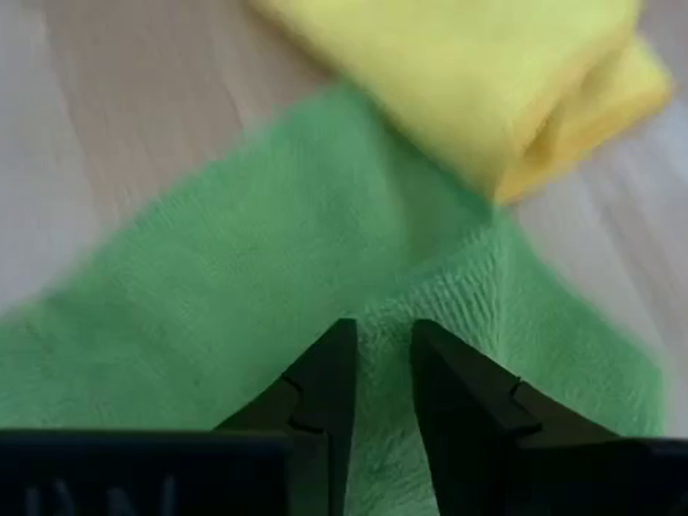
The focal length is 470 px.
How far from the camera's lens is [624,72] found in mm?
151

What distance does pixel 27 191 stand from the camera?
5.38 inches

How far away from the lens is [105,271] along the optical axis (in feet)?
0.43

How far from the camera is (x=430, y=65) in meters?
0.14

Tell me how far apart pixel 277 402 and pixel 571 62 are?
130 mm

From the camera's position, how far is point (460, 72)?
134mm

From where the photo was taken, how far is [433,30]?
0.14 metres

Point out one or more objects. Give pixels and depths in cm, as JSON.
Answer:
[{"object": "green towel", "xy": [381, 310], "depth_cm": 12.1}]

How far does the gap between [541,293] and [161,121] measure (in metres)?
0.13

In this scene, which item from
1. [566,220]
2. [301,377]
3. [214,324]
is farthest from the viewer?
[566,220]

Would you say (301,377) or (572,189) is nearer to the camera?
(301,377)

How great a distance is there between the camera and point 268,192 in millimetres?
141

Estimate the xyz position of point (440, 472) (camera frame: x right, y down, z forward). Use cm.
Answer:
(1.7, 3.8, 8.1)

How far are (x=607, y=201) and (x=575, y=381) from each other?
6.1 centimetres

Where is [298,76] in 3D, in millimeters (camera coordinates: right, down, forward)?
(-15, -60, 154)

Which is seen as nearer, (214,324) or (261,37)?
(214,324)

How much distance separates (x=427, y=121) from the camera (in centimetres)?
13.4

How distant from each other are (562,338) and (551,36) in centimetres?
9.0
